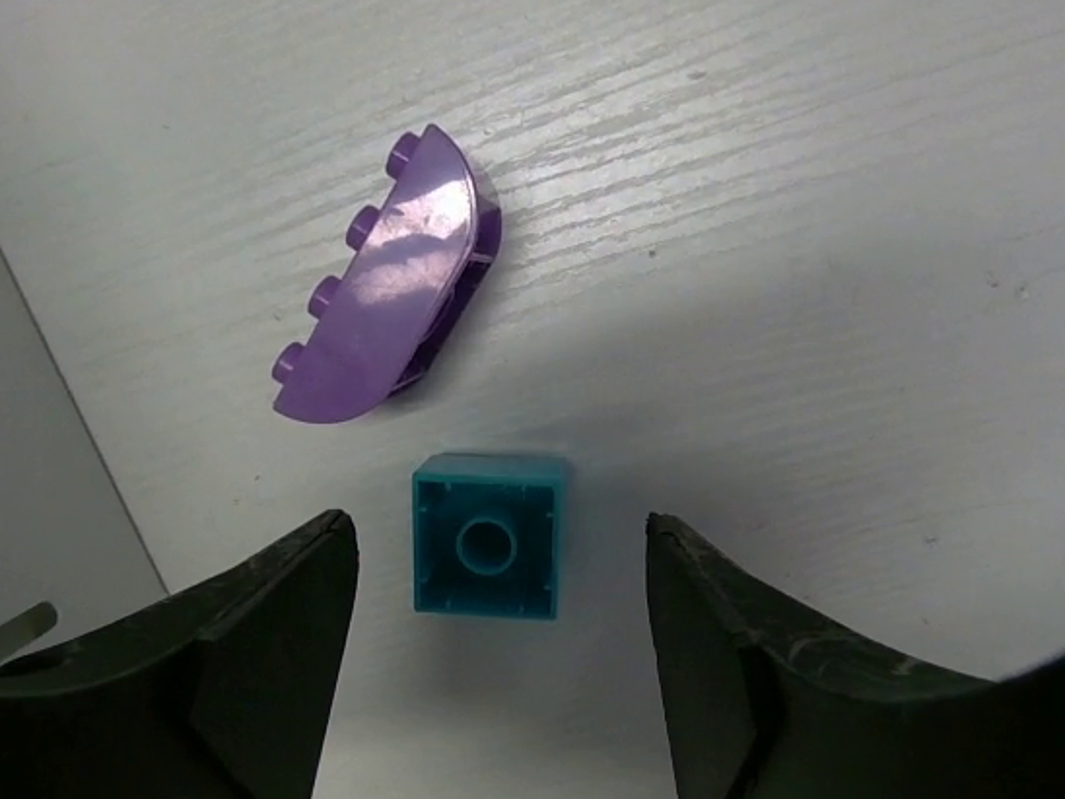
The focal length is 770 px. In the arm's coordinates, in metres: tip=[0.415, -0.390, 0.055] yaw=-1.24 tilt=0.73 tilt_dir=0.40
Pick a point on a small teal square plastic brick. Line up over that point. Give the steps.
Small teal square plastic brick: at (486, 510)
Where the gripper would land: (505, 512)
Offset right in the image ≈ -0.004 m
Offset up in the image ≈ 0.000 m
Image right, in the arm's axes = (cos(yaw), sin(yaw)) = (cos(-1.24), sin(-1.24)) = (0.325, -0.946)
Image up, in the arm's axes = (-sin(yaw), cos(yaw)) = (0.946, 0.325)
Move = offset right × image right + offset up × image up = -0.004 × (0.325, -0.946) + 0.000 × (0.946, 0.325) = (-0.001, 0.004) m
Target = tip + move = (0.415, -0.390) + (-0.001, 0.004) = (0.414, -0.386) m
Length of the move = √((-0.001)² + 0.004²) = 0.004 m
Lined up before the move (within 0.02 m)? 0.004 < 0.02, so yes
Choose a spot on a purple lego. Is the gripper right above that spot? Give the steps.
Purple lego: at (426, 247)
Where the gripper would land: (505, 512)
Offset right in the image ≈ -0.013 m
Offset up in the image ≈ 0.053 m
Image right, in the arm's axes = (cos(yaw), sin(yaw)) = (cos(-1.24), sin(-1.24)) = (0.325, -0.946)
Image up, in the arm's axes = (-sin(yaw), cos(yaw)) = (0.946, 0.325)
Move = offset right × image right + offset up × image up = -0.013 × (0.325, -0.946) + 0.053 × (0.946, 0.325) = (0.046, 0.030) m
Target = tip + move = (0.415, -0.390) + (0.046, 0.030) = (0.461, -0.360) m
Length of the move = √(0.046² + 0.030²) = 0.055 m
Lined up (within 0.02 m)? 0.055 ≥ 0.02, so no
